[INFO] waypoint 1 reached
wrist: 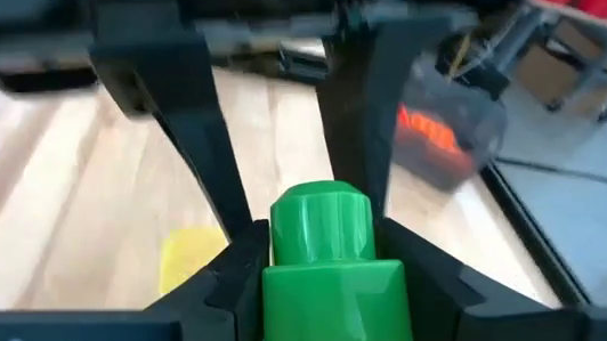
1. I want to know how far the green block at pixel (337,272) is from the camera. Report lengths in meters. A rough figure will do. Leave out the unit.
0.08
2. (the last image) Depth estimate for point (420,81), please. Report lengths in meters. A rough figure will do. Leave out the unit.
0.56
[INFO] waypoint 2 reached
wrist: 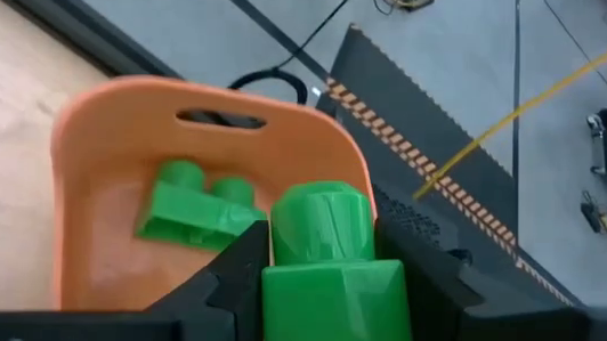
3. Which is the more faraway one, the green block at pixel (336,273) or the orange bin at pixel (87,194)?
orange bin
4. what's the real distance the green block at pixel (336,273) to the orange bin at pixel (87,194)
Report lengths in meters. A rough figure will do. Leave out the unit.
0.15
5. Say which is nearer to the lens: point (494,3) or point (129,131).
point (129,131)
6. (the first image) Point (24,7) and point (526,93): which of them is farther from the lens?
point (526,93)
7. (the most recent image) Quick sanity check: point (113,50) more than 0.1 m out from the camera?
yes
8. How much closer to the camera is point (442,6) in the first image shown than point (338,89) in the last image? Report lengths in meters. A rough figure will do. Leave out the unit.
1.59
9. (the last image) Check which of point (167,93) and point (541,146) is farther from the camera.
point (541,146)
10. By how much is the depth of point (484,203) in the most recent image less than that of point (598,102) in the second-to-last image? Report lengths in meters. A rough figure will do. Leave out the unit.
0.95
